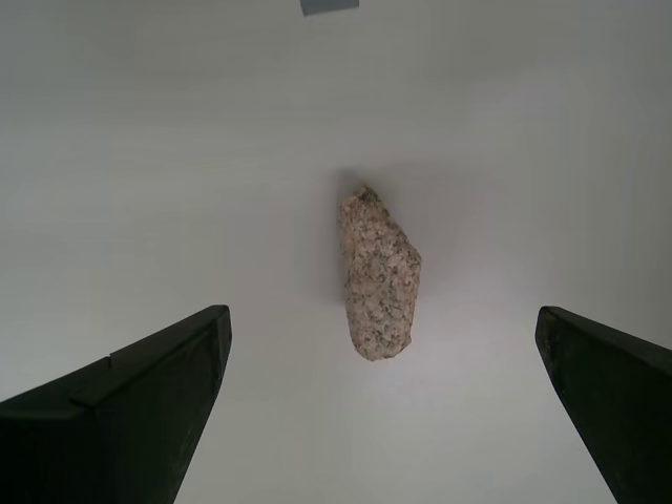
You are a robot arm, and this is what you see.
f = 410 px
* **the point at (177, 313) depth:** 21.7 cm.
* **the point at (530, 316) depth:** 22.4 cm.
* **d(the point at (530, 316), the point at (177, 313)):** 18.9 cm.
